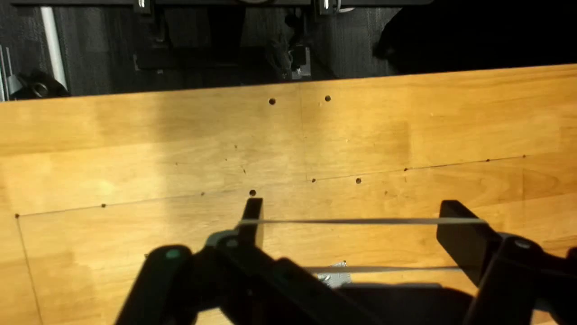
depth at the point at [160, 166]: 44.3 cm
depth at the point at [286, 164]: 47.1 cm
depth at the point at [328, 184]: 48.9 cm
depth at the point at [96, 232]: 44.0 cm
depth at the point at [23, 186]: 41.8 cm
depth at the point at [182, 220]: 45.8 cm
